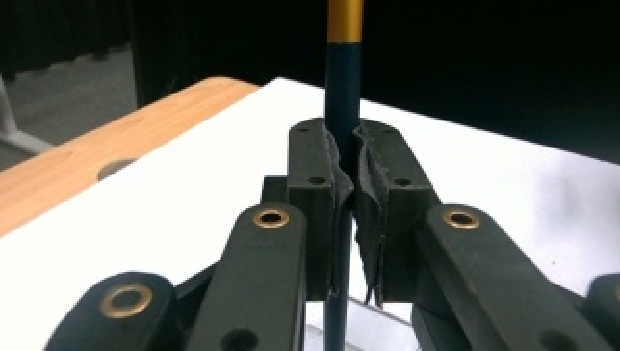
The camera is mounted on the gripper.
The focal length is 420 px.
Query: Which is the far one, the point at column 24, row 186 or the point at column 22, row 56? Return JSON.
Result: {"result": "point at column 22, row 56"}
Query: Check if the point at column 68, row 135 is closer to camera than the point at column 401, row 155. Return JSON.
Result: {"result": false}
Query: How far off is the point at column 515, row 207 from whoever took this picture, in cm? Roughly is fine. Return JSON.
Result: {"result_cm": 35}
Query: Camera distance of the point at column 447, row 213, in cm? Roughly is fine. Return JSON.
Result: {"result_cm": 8}
